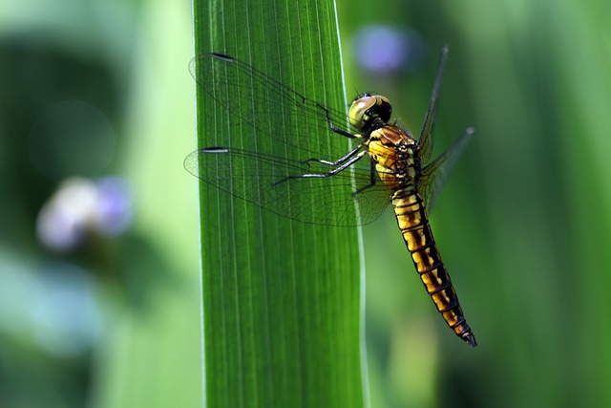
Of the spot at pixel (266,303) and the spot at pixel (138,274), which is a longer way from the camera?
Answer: The spot at pixel (138,274).
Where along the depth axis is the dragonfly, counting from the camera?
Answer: Roughly 4.9in.
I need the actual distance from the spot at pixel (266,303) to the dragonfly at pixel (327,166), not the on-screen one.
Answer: Roughly 0.8in.
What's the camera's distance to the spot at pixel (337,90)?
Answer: Roughly 4.7in.
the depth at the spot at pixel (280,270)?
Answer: Roughly 4.6in.
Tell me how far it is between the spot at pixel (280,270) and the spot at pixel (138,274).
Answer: Roughly 2.2in.
